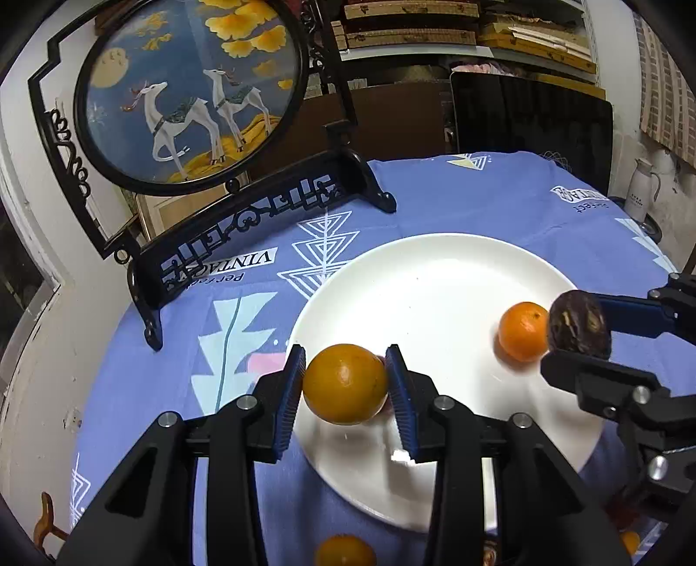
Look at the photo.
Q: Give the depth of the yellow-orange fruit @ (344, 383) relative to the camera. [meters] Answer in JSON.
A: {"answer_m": 0.099}
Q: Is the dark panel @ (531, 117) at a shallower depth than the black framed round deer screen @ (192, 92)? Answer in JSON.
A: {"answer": false}
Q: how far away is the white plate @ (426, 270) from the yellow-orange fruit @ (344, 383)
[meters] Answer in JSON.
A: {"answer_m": 0.186}
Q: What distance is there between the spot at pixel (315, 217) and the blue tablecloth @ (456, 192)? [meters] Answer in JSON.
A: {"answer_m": 0.229}
